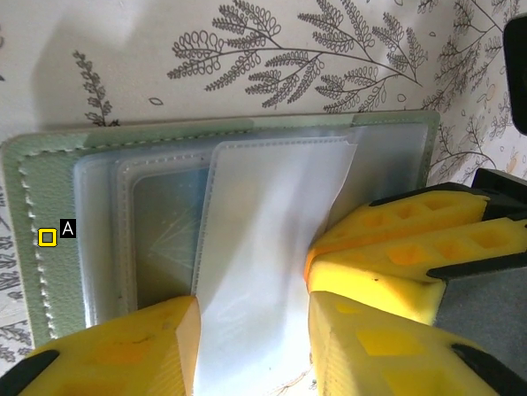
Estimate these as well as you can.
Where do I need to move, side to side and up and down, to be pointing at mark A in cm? Needs 5 cm left and 3 cm up to point at mark A.
